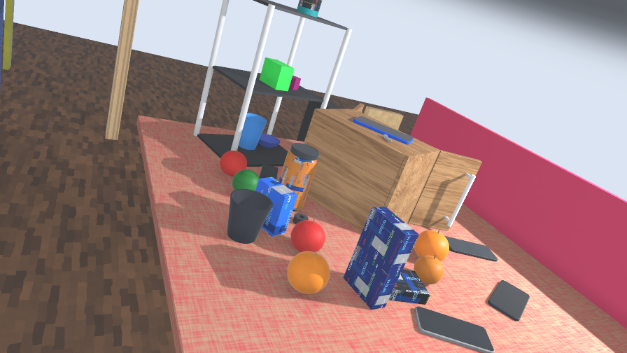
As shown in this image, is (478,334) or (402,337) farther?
(478,334)

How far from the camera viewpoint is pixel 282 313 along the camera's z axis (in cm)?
70.5

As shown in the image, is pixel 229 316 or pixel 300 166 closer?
pixel 229 316

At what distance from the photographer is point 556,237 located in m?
1.204

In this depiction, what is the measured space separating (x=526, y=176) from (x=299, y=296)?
2.916 feet

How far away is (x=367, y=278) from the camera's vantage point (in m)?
0.799

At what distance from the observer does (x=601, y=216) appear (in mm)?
1108

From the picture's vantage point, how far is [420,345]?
29.14 inches

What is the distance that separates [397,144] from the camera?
3.393ft

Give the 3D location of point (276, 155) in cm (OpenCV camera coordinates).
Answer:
(-11.6, -6.4, 133.6)

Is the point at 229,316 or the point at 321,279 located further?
the point at 321,279

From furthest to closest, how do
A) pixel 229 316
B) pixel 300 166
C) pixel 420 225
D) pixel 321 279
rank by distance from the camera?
pixel 420 225, pixel 300 166, pixel 321 279, pixel 229 316

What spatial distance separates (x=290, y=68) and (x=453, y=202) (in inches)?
22.80

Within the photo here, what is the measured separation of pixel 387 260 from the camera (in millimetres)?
759

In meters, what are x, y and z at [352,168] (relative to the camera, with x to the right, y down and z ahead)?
(0.095, -0.020, 1.056)

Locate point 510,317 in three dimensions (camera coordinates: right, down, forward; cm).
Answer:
(41.6, 29.8, 91.1)

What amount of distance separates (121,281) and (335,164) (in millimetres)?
960

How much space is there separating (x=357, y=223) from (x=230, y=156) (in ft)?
1.174

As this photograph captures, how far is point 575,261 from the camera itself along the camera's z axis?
115.3 centimetres

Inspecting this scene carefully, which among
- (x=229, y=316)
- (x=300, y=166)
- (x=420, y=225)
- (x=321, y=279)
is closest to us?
(x=229, y=316)

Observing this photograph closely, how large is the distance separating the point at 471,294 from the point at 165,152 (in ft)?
2.692

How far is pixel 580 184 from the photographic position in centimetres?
116.2

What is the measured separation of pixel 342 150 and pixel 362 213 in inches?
6.46
